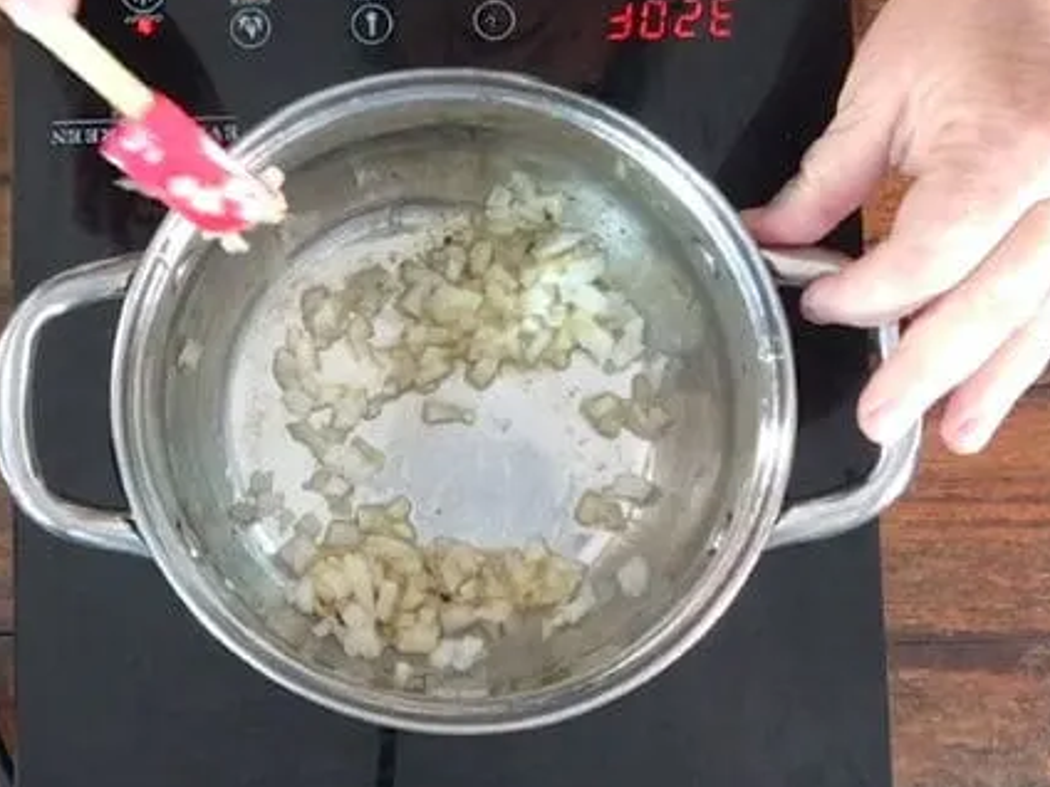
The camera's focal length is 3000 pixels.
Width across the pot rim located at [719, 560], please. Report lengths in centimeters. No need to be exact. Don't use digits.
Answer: twenty-one centimetres
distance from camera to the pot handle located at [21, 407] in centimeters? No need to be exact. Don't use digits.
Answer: ninety-two centimetres
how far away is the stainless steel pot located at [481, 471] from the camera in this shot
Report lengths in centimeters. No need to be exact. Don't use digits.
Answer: one hundred centimetres
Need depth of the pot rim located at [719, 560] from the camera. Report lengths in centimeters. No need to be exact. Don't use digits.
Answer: ninety-three centimetres
